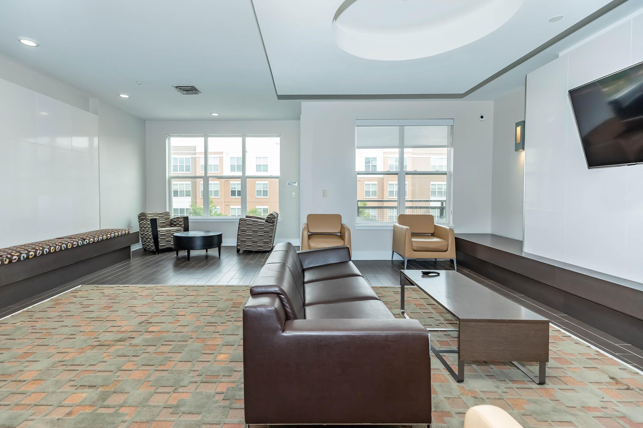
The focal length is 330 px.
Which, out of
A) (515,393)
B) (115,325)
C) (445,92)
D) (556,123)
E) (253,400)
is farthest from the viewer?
(445,92)

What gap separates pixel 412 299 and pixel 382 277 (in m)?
1.04

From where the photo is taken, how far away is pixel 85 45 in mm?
3738

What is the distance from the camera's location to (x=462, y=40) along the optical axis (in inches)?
145

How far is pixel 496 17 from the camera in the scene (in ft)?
10.8

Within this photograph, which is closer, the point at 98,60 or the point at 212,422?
the point at 212,422

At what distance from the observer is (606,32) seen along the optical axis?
3.11m

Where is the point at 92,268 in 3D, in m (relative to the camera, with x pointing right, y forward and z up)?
(-3.44, 4.98, -0.82)

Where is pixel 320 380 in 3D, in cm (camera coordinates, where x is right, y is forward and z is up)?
(0, 151, -76)

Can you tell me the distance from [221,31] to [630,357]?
4.49 m

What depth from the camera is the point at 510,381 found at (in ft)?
6.88

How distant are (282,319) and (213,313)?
1.99 meters

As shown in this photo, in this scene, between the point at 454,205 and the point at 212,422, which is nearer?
the point at 212,422

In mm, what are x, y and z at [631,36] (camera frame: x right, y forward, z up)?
(2678, 2867, 1536)

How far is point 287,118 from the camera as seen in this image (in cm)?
766

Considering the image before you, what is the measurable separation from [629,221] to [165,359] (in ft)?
13.0

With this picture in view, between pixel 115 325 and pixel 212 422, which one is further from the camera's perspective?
pixel 115 325

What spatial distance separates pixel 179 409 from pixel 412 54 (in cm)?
420

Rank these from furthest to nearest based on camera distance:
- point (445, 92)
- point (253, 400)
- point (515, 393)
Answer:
1. point (445, 92)
2. point (515, 393)
3. point (253, 400)

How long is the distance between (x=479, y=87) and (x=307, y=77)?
9.06 ft

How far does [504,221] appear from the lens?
18.7 feet

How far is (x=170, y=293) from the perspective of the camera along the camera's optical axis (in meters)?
3.96

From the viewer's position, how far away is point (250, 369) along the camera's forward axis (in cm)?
151
